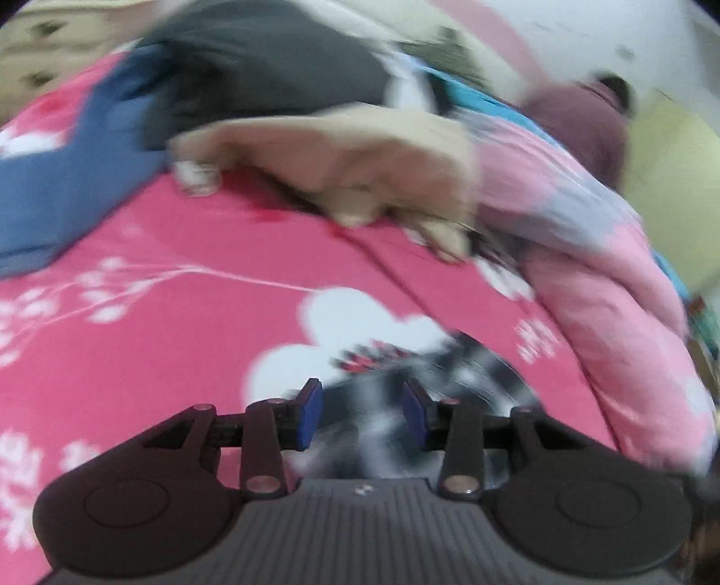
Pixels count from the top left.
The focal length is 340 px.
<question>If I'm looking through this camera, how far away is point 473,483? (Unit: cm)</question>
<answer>5.8</answer>
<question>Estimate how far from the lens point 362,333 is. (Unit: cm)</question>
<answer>33.1</answer>
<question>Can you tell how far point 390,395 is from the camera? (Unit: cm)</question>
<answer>26.6</answer>
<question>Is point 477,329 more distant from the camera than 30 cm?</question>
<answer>Yes</answer>
